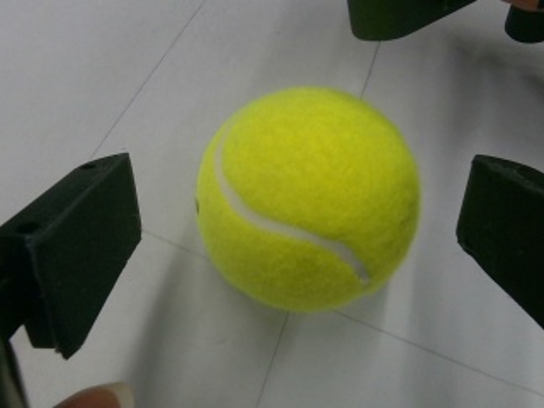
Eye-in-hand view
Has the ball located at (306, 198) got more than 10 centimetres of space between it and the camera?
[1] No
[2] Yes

1

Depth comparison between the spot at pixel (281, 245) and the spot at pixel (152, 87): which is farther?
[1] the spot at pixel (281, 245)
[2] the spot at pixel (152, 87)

2

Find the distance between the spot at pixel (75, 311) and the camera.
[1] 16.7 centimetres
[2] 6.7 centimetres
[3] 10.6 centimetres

2

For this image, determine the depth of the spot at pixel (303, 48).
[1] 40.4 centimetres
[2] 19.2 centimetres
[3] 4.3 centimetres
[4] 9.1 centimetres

2

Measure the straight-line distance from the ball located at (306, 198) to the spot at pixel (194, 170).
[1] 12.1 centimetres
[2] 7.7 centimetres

2

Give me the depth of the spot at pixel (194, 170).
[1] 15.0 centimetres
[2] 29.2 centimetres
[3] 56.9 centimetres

1

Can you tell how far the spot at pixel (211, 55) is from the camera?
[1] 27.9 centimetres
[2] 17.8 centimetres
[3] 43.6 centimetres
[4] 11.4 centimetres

2

